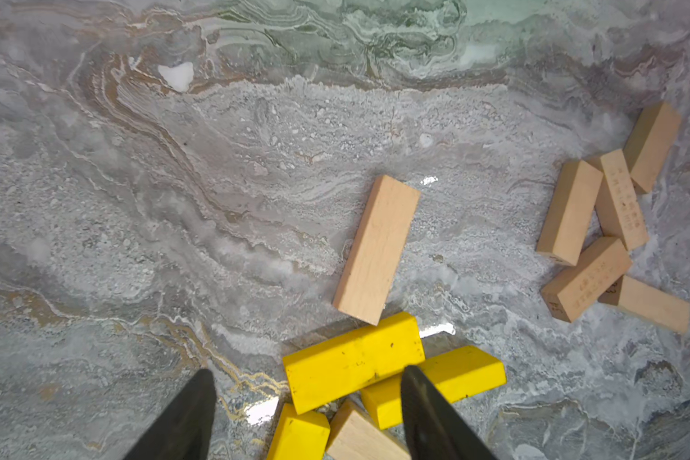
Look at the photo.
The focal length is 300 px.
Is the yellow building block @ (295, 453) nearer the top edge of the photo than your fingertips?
No.
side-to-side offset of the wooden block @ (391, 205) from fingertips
Roughly 0.056 meters right for the wooden block @ (391, 205).
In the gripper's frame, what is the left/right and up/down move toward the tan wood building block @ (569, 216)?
The sideways and vertical offset from the gripper's axis to the tan wood building block @ (569, 216) is 0.199 meters right and 0.021 meters down.
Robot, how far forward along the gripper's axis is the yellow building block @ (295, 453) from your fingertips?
0.038 meters more.
